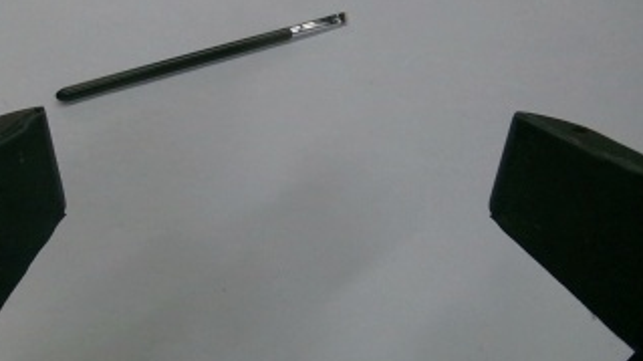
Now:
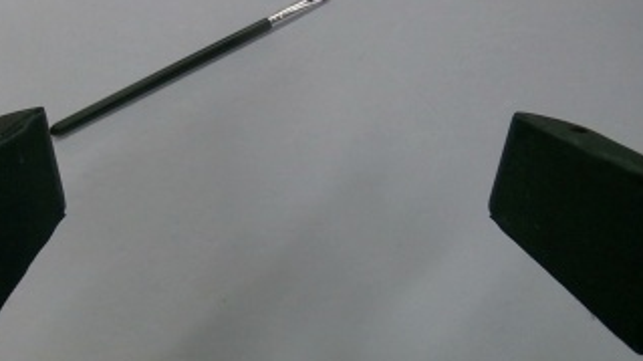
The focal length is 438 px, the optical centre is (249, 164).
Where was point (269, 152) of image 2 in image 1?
[278, 153]
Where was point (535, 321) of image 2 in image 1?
[509, 345]
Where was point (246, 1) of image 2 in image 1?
[269, 7]
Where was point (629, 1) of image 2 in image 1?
[601, 77]
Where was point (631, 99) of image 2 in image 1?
hidden
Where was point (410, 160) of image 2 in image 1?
[409, 182]
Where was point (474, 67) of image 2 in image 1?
[471, 109]
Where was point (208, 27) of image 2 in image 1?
[229, 24]
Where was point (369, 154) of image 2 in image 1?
[373, 171]
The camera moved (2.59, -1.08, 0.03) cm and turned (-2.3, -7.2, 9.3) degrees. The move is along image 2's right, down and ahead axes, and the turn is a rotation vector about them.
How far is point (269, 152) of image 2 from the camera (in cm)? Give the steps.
Same point in image 1: (278, 153)
Lens distortion: small
Corrected for the turn = (278, 153) rotated by (2.3, 7.2, -9.3) degrees = (330, 126)
Disparity in x = 330 - 269 = 61 px
Pixels from centre = 330 - 249 = 81 px
Depth = (focal length * move right - pixels from centre * move ahead) / disparity = (438 * 2.59 - 81 * 0.03) / 61 = (1134.42 - 2.43) / 61 = 1131.99 / 61 = 18.6 cm
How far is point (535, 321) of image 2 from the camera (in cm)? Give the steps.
Same point in image 1: (509, 345)
Lens distortion: small
Corrected for the turn = (509, 345) rotated by (2.3, 7.2, -9.3) degrees = (613, 288)
Disparity in x = 613 - 535 = 78 px
Pixels from centre = 613 - 249 = 364 px
Depth = (focal length * move right - pixels from centre * move ahead) / disparity = (438 * 2.59 - 364 * 0.03) / 78 = (1134.42 - 10.92) / 78 = 1123.5 / 78 = 14.4 cm
